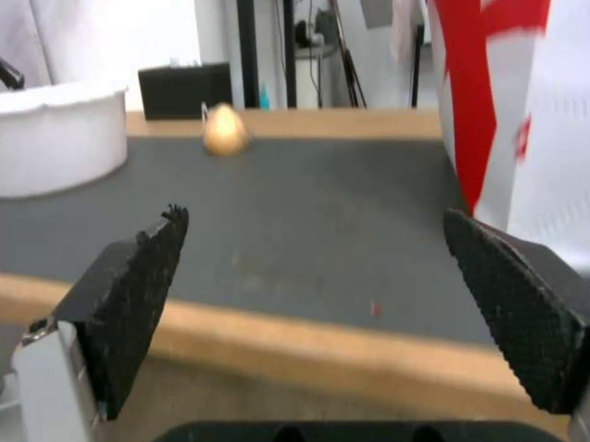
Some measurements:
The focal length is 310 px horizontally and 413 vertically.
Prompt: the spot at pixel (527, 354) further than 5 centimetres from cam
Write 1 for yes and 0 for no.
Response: 1

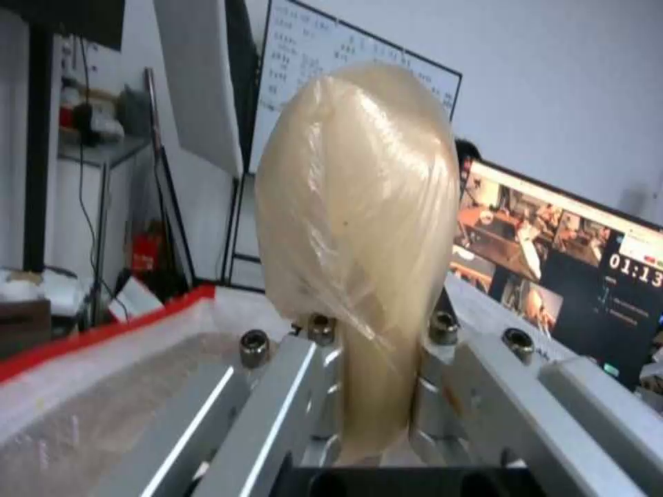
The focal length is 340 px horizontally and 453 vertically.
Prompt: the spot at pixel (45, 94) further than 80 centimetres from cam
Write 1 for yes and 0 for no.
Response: 1

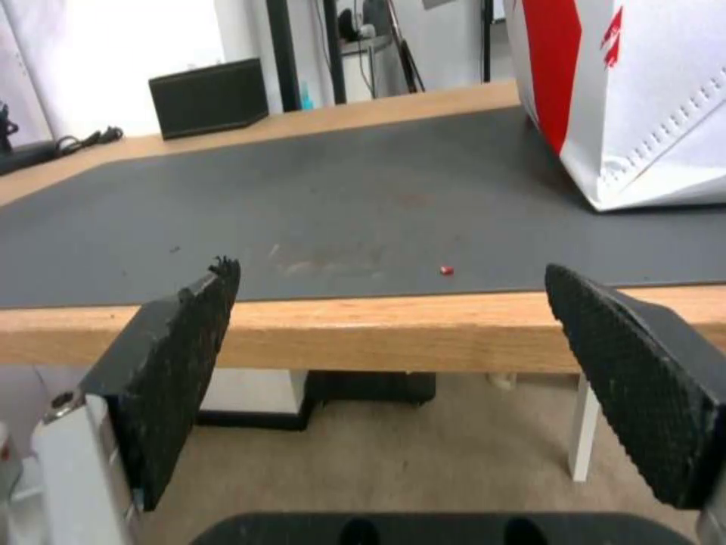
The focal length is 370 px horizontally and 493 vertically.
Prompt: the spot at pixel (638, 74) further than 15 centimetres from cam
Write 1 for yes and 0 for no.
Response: 1

